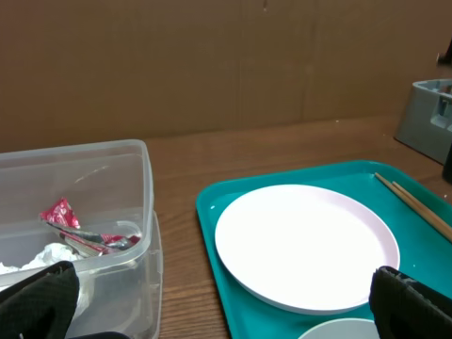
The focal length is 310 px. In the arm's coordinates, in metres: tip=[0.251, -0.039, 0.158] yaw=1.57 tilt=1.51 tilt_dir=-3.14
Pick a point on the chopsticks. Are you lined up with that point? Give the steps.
Chopsticks: pixel (451, 235)
Spot straight below the gripper: below the picture
Gap right in the picture ≈ 0.254 m
Gap up in the picture ≈ 0.196 m
Picture right, in the arm's axes = (cos(yaw), sin(yaw)) = (cos(1.57), sin(1.57)) = (0.001, 1.000)
Picture up, in the arm's axes = (-sin(yaw), cos(yaw)) = (-1.000, 0.001)
Move = gap right × picture right + gap up × picture up = 0.254 × (0.001, 1.000) + 0.196 × (-1.000, 0.001) = (-0.196, 0.254) m
Goal = tip + move = (0.251, -0.039) + (-0.196, 0.254) = (0.055, 0.215) m
Distance to move = √((-0.196)² + 0.254²) = 0.321 m
Lined up (within 0.02 m)? 0.321 ≥ 0.02, so no
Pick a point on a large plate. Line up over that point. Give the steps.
Large plate: pixel (305, 245)
Spot straight below the gripper: below the picture
Gap right in the picture ≈ 0.087 m
Gap up in the picture ≈ 0.186 m
Picture right, in the arm's axes = (cos(yaw), sin(yaw)) = (cos(1.57), sin(1.57)) = (0.001, 1.000)
Picture up, in the arm's axes = (-sin(yaw), cos(yaw)) = (-1.000, 0.001)
Move = gap right × picture right + gap up × picture up = 0.087 × (0.001, 1.000) + 0.186 × (-1.000, 0.001) = (-0.186, 0.087) m
Goal = tip + move = (0.251, -0.039) + (-0.186, 0.087) = (0.065, 0.048) m
Distance to move = √((-0.186)² + 0.087²) = 0.205 m
Lined up already (within 0.02 m)? 0.205 ≥ 0.02, so no
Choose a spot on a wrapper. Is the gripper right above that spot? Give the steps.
Wrapper: pixel (63, 217)
Spot straight below the gripper: below the picture
Gap right in the picture ≈ -0.175 m
Gap up in the picture ≈ 0.195 m
Picture right, in the arm's axes = (cos(yaw), sin(yaw)) = (cos(1.57), sin(1.57)) = (0.001, 1.000)
Picture up, in the arm's axes = (-sin(yaw), cos(yaw)) = (-1.000, 0.001)
Move = gap right × picture right + gap up × picture up = -0.175 × (0.001, 1.000) + 0.195 × (-1.000, 0.001) = (-0.195, -0.175) m
Goal = tip + move = (0.251, -0.039) + (-0.195, -0.175) = (0.056, -0.214) m
Distance to move = √((-0.195)² + (-0.175)²) = 0.262 m
Lined up (within 0.02 m)? 0.262 ≥ 0.02, so no
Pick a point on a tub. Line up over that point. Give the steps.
Tub: pixel (112, 178)
Spot straight below the gripper: below the picture
Gap right in the picture ≈ -0.130 m
Gap up in the picture ≈ 0.234 m
Picture right, in the arm's axes = (cos(yaw), sin(yaw)) = (cos(1.57), sin(1.57)) = (0.001, 1.000)
Picture up, in the arm's axes = (-sin(yaw), cos(yaw)) = (-1.000, 0.001)
Move = gap right × picture right + gap up × picture up = -0.130 × (0.001, 1.000) + 0.234 × (-1.000, 0.001) = (-0.234, -0.130) m
Goal = tip + move = (0.251, -0.039) + (-0.234, -0.130) = (0.017, -0.169) m
Distance to move = √((-0.234)² + (-0.130)²) = 0.268 m
Lined up already (within 0.02 m)? 0.268 ≥ 0.02, so no
